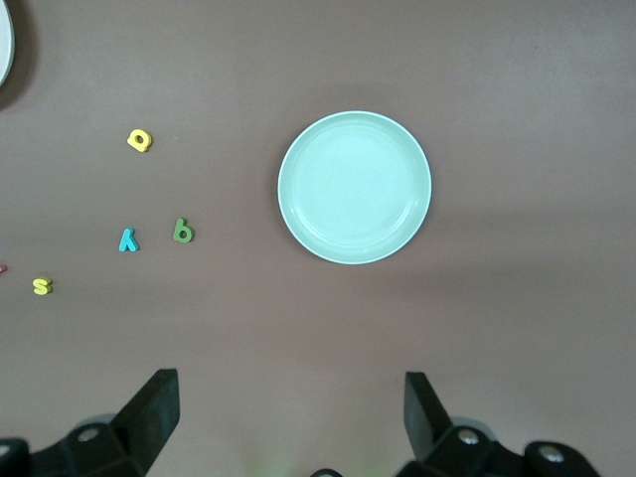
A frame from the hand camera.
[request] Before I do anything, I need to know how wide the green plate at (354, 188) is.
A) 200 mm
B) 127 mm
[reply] A
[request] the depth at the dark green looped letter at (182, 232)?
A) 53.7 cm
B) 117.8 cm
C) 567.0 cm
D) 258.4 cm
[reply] A
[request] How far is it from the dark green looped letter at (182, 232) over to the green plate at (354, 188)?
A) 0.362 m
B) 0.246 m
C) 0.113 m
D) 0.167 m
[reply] B
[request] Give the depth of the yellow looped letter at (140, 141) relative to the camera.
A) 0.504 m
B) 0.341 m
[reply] A
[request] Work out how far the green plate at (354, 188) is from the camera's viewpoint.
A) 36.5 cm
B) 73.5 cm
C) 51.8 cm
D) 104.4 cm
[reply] C
